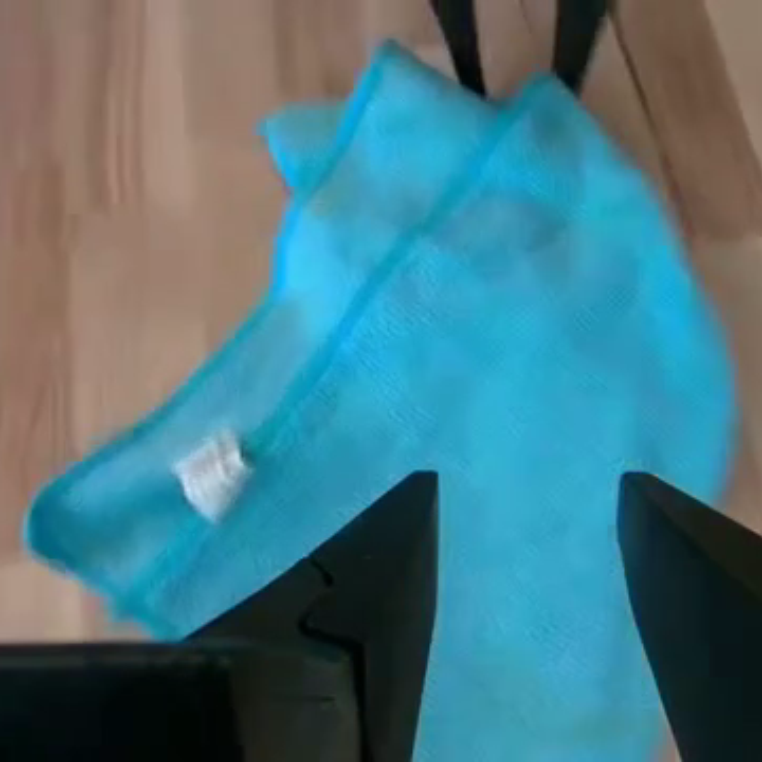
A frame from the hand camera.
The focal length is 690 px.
### Is the gripper more to the left than the small white tag located at 210,468 is?
No.

### How far should the end effector advance along its axis to be level with the light blue towel located at 479,339? I need it in inches.
Roughly 4.9 in.

### Sighting down the gripper, is the light blue towel located at 479,339 within 0.9 in of that line?
Yes.

### Measured only along the gripper's pointing direction, how far away from the fingertips is the small white tag located at 210,468? I need it in inches.
Around 3.6 in to go.

